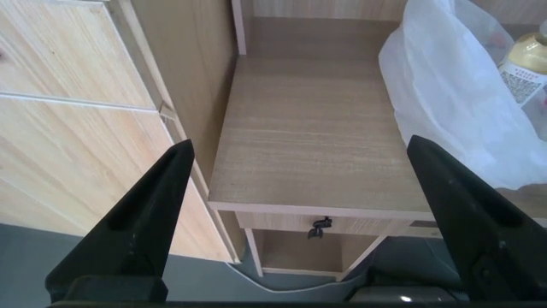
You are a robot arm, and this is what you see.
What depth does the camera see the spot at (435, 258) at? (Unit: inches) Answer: 41.2
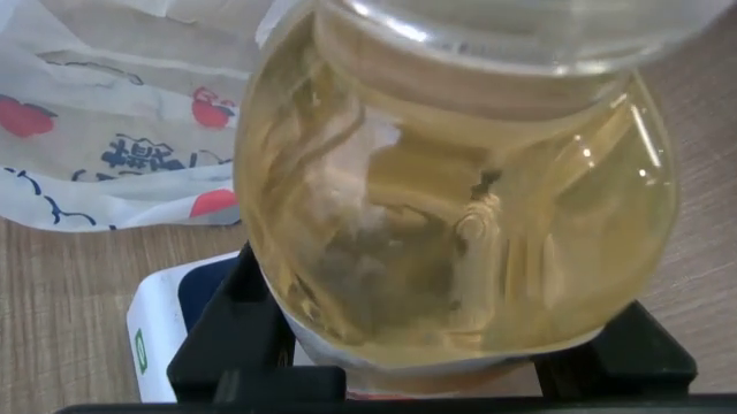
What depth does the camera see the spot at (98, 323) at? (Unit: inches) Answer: 7.1
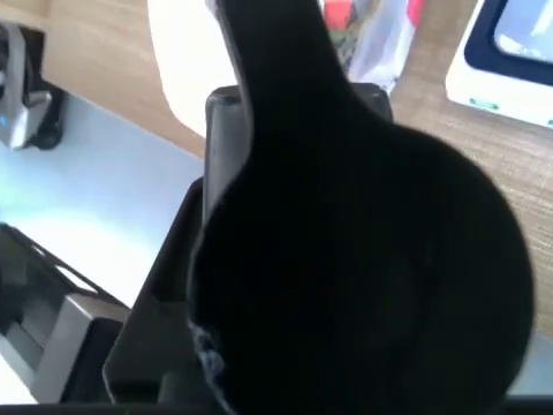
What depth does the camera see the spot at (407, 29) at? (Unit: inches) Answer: 9.8
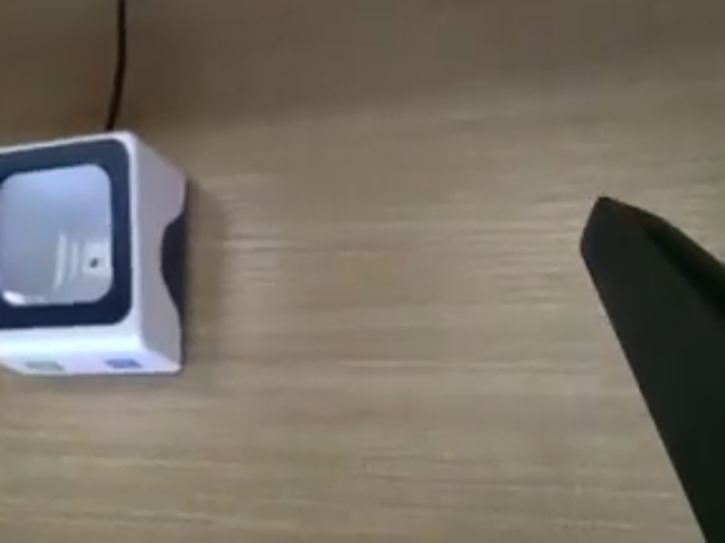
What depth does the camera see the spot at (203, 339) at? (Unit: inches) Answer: 16.4
